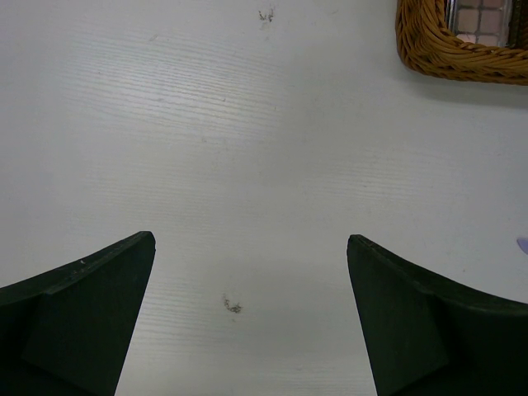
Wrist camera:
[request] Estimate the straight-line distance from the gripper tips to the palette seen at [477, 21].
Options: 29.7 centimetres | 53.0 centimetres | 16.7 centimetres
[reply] 29.7 centimetres
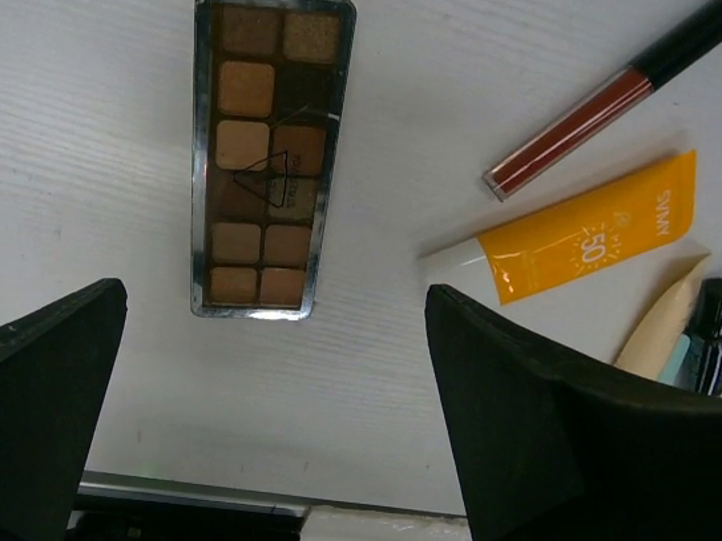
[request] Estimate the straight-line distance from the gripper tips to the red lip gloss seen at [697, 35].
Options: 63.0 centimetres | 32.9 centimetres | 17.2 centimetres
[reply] 17.2 centimetres
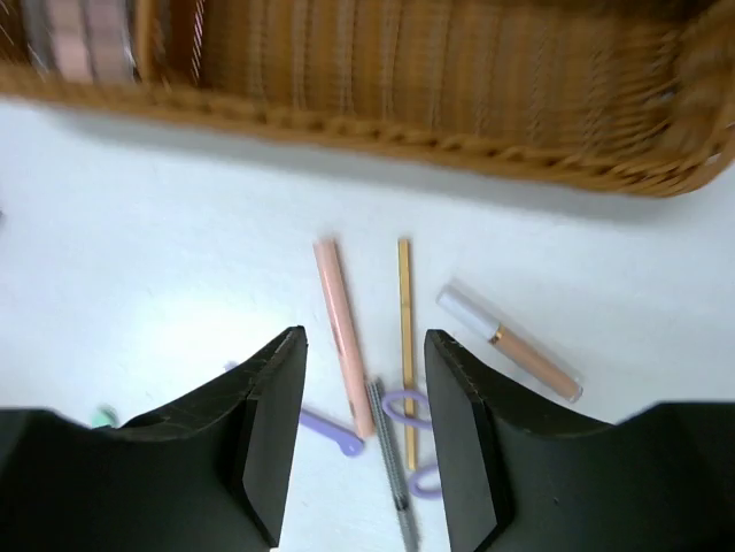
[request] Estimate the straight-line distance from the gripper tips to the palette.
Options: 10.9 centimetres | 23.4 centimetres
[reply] 23.4 centimetres
